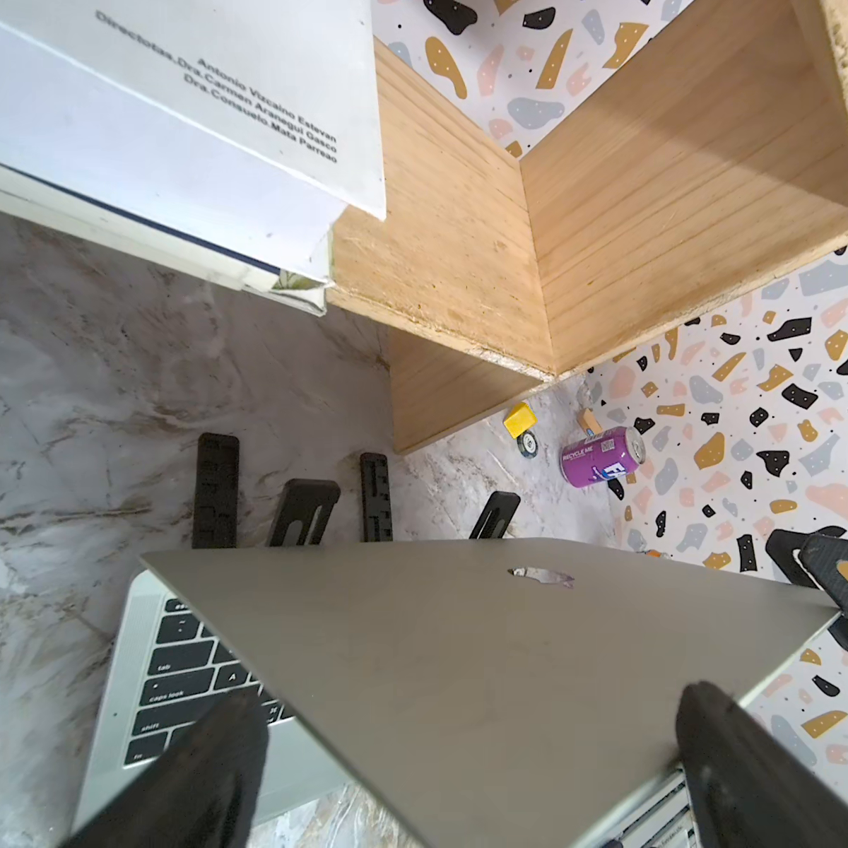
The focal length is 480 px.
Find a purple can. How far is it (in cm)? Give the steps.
Position in the image: (608, 454)
Edge pixels: (562, 469), (642, 444)
Apparent size = √((642 - 562)² + (469 - 444)²) = 84 px
True size ≈ 11.8 cm
Distance = focal length × true size / apparent size = 480 × 11.8 / 84 = 67.4 cm
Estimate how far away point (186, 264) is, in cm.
17.5
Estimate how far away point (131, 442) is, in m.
0.342
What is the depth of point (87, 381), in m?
0.333
